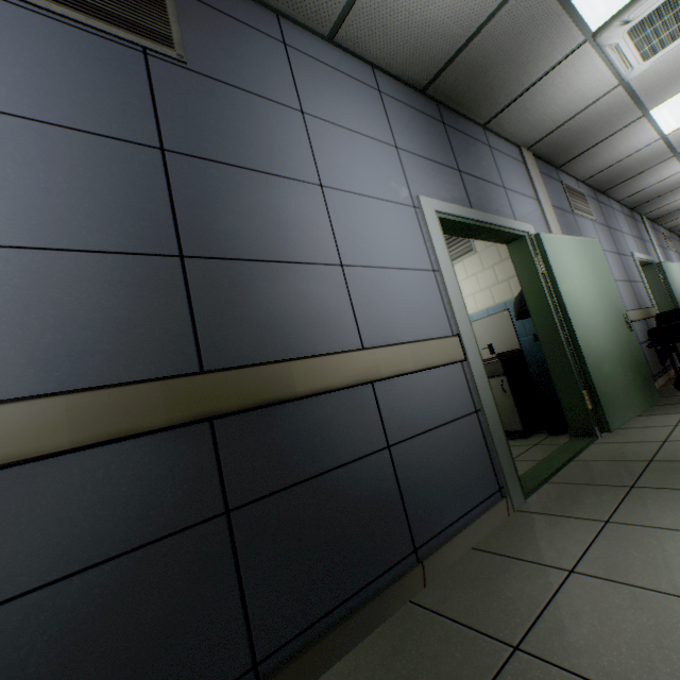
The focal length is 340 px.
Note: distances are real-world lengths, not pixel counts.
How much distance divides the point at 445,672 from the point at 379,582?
15.8 inches

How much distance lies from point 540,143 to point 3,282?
5111 mm

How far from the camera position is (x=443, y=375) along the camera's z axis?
2.10 m

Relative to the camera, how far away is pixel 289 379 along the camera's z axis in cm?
142

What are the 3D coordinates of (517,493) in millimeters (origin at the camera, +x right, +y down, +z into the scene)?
(1135, 979, 2168)

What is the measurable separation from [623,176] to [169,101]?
22.8ft

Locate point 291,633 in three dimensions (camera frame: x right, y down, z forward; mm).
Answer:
(-172, 1047, 1212)

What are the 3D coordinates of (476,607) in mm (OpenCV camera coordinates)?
(547, 1071, 1363)

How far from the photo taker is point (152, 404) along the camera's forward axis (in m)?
1.11

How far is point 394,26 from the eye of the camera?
2338mm

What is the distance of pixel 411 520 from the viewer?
5.44 feet

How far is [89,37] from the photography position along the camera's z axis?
1374mm

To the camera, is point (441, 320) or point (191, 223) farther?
point (441, 320)

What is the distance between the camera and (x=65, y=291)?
3.60ft

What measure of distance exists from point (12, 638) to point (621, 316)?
523cm

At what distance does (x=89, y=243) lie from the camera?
3.85ft

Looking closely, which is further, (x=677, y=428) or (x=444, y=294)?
(x=677, y=428)

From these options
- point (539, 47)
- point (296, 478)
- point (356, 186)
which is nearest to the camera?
point (296, 478)

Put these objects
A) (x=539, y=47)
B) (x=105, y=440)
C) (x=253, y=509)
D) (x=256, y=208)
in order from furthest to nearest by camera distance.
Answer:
(x=539, y=47)
(x=256, y=208)
(x=253, y=509)
(x=105, y=440)

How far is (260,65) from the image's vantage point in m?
1.91

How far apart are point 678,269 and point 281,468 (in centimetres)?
1031

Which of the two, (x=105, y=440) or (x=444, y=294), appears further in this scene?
(x=444, y=294)

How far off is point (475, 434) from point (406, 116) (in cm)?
247
